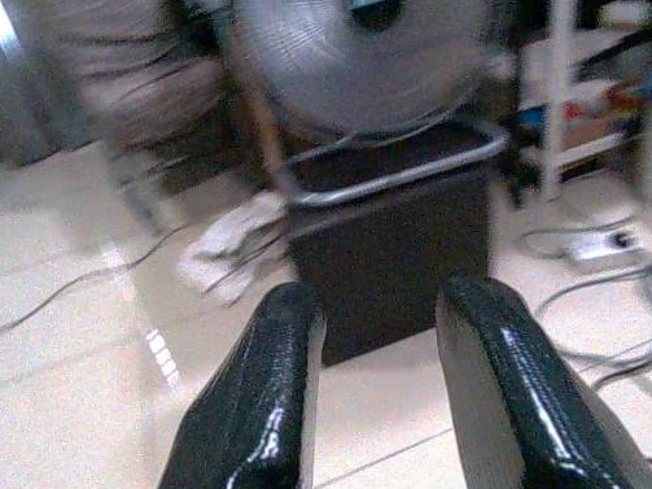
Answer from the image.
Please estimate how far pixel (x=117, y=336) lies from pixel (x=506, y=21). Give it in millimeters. Straight line: 965 mm.
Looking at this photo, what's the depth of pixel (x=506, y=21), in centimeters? The camera is 83.3 cm from pixel (x=506, y=21).
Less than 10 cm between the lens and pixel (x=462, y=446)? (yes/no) Yes
